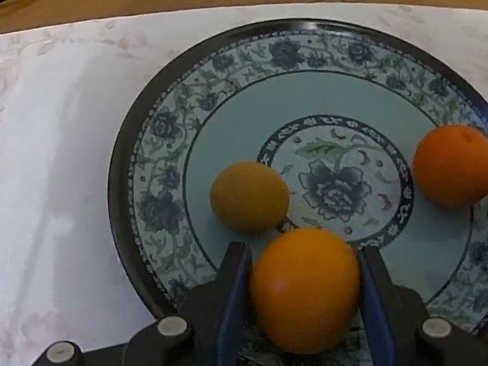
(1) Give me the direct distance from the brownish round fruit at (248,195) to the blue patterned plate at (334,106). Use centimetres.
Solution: Roughly 7.4cm
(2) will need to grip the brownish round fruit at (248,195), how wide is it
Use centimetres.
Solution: Roughly 2.6cm
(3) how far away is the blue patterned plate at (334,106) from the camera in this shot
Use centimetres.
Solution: Roughly 17.7cm
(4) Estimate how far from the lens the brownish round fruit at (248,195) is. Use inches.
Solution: Roughly 4.8in
